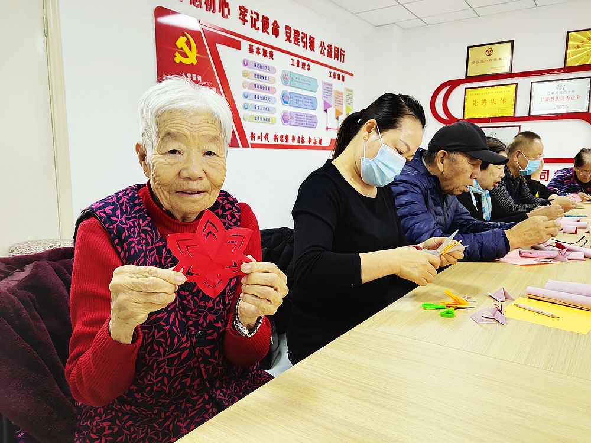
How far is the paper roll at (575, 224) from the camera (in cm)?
244.0
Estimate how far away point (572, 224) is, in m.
2.42
